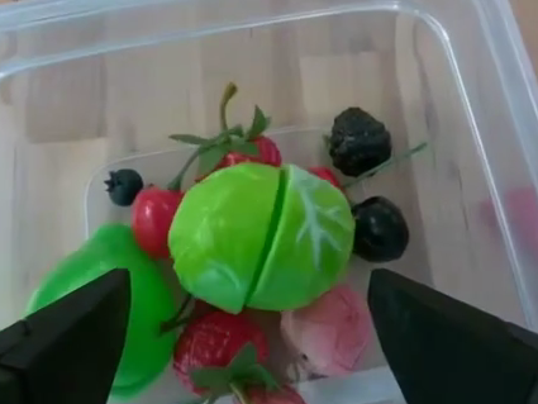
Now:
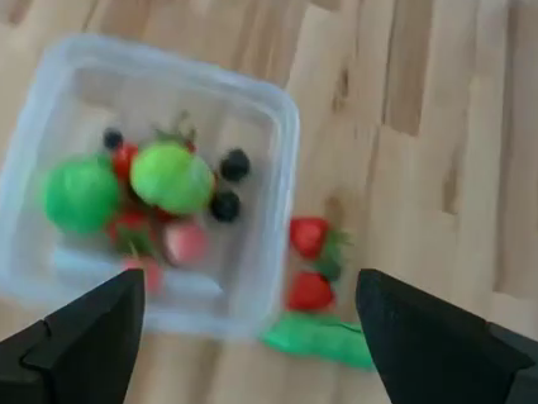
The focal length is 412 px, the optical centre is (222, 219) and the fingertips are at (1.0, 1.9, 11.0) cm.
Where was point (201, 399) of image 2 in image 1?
out of view
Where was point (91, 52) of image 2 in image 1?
[13, 43]
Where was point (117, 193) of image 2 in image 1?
[167, 302]
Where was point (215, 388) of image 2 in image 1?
out of view
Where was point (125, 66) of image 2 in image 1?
[92, 42]
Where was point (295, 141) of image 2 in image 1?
[509, 36]
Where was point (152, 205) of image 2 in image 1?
[242, 311]
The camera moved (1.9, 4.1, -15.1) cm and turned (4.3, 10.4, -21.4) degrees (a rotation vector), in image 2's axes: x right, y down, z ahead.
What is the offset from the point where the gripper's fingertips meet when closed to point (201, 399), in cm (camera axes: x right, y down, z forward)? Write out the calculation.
Same point in image 1: out of view, so can't triangulate
Depth: about 28.7 cm
Right of the camera = (x - centre x) * depth / focal length = (201 - 222) * 28.7 / 412 = -1.5 cm
Down from the camera = (y - centre y) * depth / focal length = (399 - 219) * 28.7 / 412 = 12.5 cm
Offset = (right, down, depth) - fingertips = (-1.5, 12.5, 28.7) - (1.0, 1.9, 11.0) = (-2.5, 10.6, 17.7) cm
Between the fingers? no
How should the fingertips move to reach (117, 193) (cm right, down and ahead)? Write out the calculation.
Same point in image 1: (167, 302)
Lens distortion: small
With the camera's turn undone = (167, 302) rotated by (-4.3, -10.4, 21.4) degrees = (53, 297)
Parallax in y = 297 - 193 = 104 px
Pixels from centre = 297 - 219 = 78 px
Depth = (focal length * move down - pixels from centre * move ahead) / parallax = (412 * 4.1 - 78 * (-15.1)) / 104 = (1689.2 - (-1177.8)) / 104 = 2867 / 104 = 27.6 cm
Right of the camera = (x - centre x) * depth / focal length = (117 - 222) * 27.6 / 412 = -7.0 cm
Down from the camera = (y - centre y) * depth / focal length = (193 - 219) * 27.6 / 412 = -1.7 cm
Offset = (right, down, depth) - fingertips = (-7.0, -1.7, 27.6) - (1.0, 1.9, 11.0) = (-8.0, -3.6, 16.6) cm
Between the fingers? no
